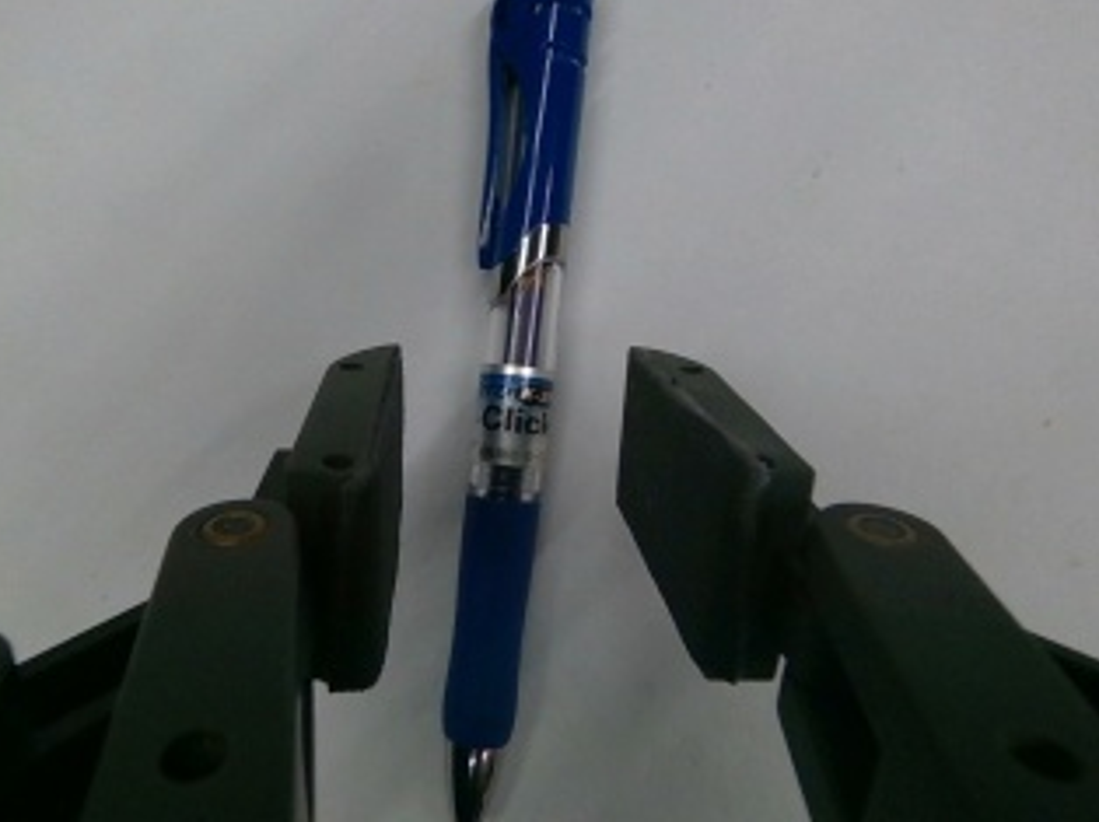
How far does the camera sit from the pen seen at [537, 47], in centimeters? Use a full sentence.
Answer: Relative to the camera, the pen seen at [537, 47] sits at a depth of 11.8cm.
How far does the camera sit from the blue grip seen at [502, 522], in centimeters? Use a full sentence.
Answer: Relative to the camera, the blue grip seen at [502, 522] sits at a depth of 11.7cm.
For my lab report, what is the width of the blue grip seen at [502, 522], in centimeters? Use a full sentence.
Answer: The width across the blue grip seen at [502, 522] works out to 1.0cm.
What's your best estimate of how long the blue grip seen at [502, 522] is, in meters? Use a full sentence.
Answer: The actual length of the blue grip seen at [502, 522] is close to 0.039m.
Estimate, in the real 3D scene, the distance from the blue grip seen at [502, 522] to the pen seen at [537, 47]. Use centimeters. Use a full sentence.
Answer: The estimated distance from the pen seen at [537, 47] to the blue grip seen at [502, 522] is 7.4cm.
